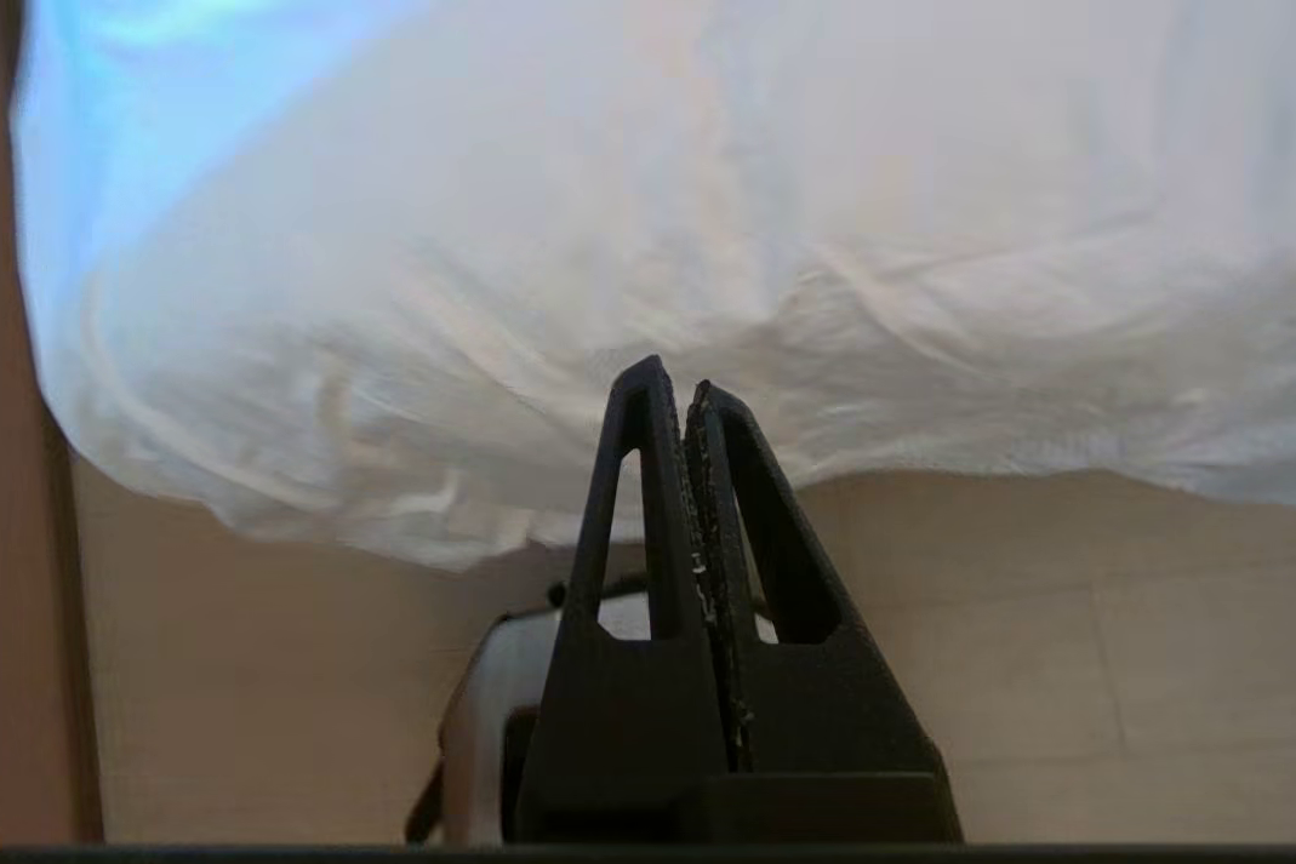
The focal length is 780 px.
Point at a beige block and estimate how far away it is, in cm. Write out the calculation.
Location: (1250, 652)
Edge pixels: (1247, 571), (1259, 739)
Size in pixels = √((1259 − 1247)² + (739 − 571)²) = 168 px
True size ≈ 19.6 cm
Distance from the camera = focal length × true size / size in pixels = 780 × 19.6 / 168 = 91.0 cm
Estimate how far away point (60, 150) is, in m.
0.564
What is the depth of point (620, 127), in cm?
41.6
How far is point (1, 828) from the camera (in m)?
1.060
